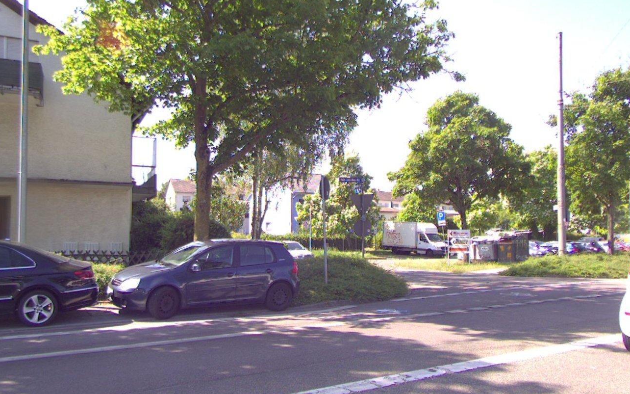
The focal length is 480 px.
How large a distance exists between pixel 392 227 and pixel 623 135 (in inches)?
1024

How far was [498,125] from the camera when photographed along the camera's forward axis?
2989 centimetres

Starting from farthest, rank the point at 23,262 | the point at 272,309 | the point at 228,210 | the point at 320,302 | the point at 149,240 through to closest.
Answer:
the point at 228,210
the point at 149,240
the point at 320,302
the point at 272,309
the point at 23,262

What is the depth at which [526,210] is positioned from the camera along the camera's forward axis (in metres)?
62.8

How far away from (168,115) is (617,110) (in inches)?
877

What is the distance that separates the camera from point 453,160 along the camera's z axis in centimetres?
2773

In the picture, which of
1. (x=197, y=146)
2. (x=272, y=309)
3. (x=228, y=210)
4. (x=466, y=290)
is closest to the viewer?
(x=272, y=309)

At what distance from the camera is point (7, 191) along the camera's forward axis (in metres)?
15.9

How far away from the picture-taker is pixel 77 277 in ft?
27.2

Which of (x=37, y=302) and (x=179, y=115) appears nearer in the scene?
(x=37, y=302)

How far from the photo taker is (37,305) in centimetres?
783

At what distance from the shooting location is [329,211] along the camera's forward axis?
49929 mm

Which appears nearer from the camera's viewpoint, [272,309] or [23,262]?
[23,262]

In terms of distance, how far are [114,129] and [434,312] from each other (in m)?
13.6

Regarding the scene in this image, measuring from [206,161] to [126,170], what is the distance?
6.02m

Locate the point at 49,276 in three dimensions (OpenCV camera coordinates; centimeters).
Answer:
(-461, 131, 794)

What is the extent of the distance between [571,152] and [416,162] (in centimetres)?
814

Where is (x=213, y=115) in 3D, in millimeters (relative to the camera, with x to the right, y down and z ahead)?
(-2948, -2239, 13789)

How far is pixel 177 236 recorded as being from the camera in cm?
1595

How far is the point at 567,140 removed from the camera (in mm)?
25402

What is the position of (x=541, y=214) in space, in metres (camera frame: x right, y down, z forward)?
(27.62, 2.12, 62.35)

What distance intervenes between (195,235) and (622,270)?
9505mm

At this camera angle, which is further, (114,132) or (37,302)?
(114,132)
